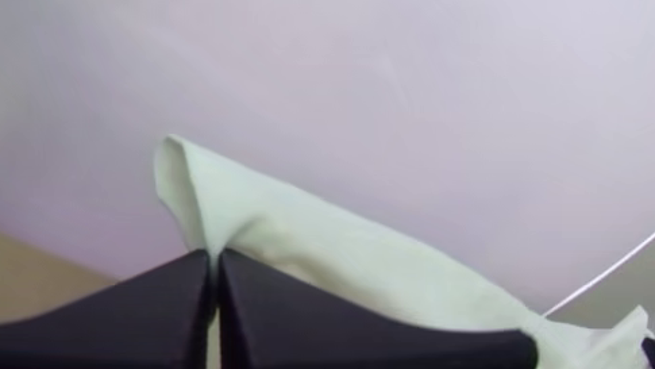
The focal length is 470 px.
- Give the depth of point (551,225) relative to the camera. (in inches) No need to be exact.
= 33
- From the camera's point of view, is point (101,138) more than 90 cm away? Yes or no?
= No
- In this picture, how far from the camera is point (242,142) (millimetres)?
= 546
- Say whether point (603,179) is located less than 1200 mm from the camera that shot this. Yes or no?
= Yes
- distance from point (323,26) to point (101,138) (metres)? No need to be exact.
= 0.29
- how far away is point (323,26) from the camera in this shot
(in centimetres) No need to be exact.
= 46
